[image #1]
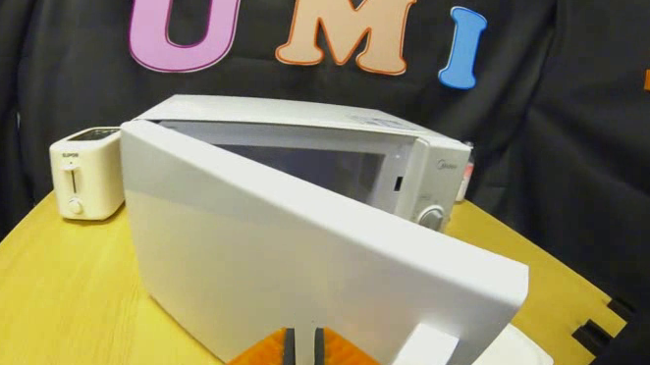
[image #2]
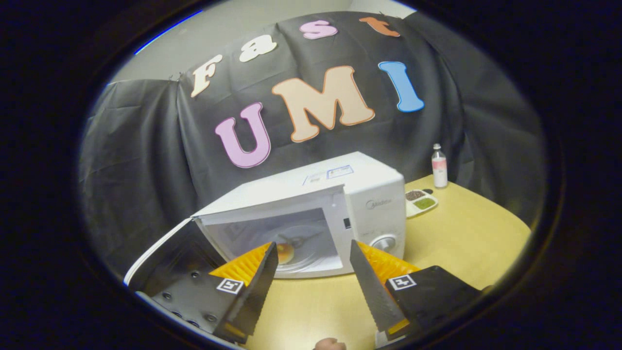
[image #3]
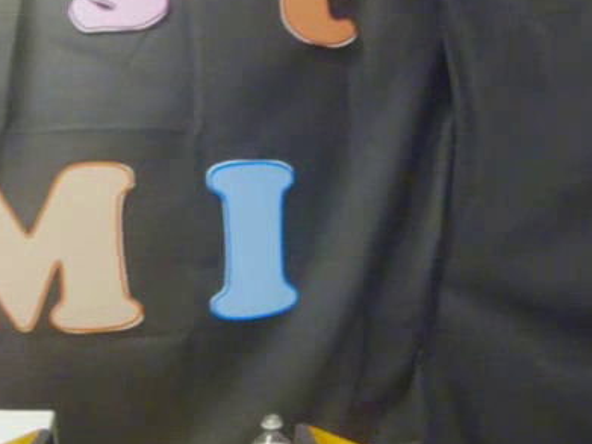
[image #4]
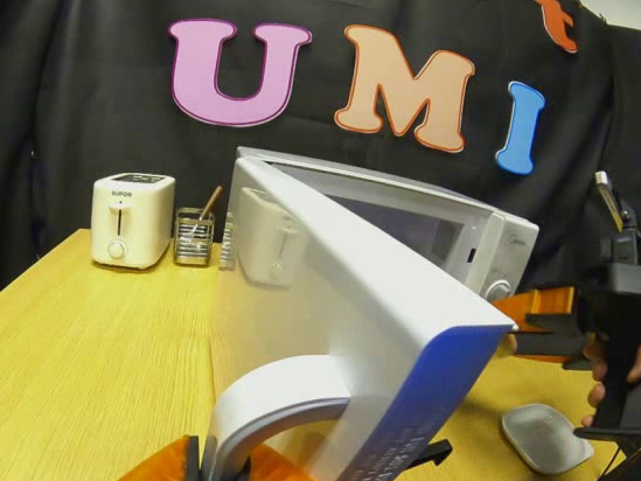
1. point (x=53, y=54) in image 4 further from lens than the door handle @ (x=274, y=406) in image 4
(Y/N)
Y
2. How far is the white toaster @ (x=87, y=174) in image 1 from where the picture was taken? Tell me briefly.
Approximately 42.0 cm.
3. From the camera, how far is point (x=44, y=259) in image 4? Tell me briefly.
That's 49.8 cm.
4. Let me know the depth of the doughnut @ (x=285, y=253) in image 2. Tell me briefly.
35.5 cm or so.
